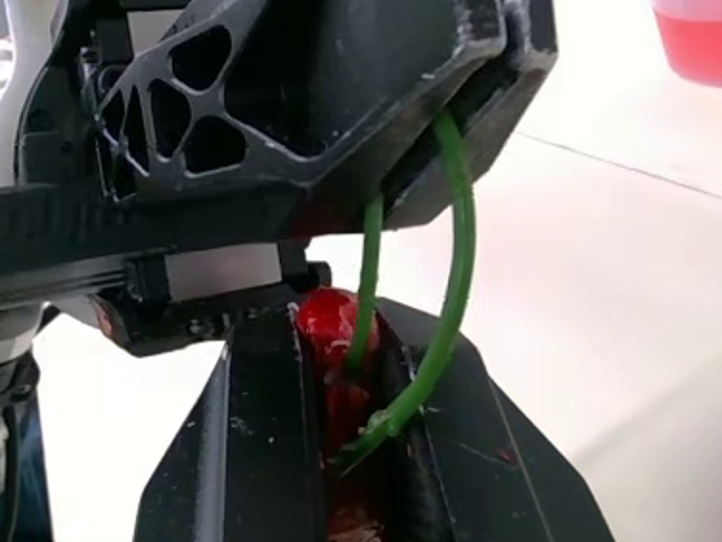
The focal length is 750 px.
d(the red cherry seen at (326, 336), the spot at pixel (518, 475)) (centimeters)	2.3
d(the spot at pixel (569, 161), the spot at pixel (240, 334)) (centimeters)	43.2
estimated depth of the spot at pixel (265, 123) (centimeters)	7.8
